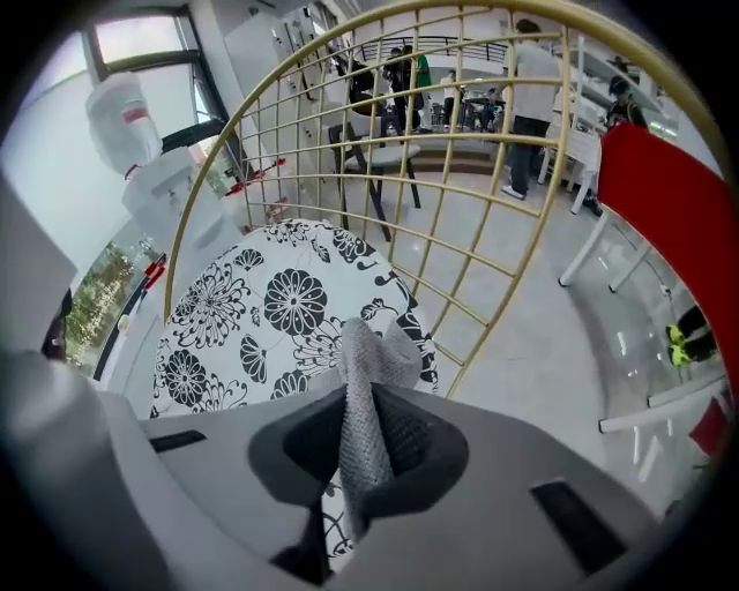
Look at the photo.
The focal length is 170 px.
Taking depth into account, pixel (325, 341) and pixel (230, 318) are 0.17 metres apart.
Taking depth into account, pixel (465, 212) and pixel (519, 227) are 0.40 metres apart.
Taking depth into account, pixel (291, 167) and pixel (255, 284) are 1.60 metres apart.
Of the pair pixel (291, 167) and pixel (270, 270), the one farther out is pixel (291, 167).
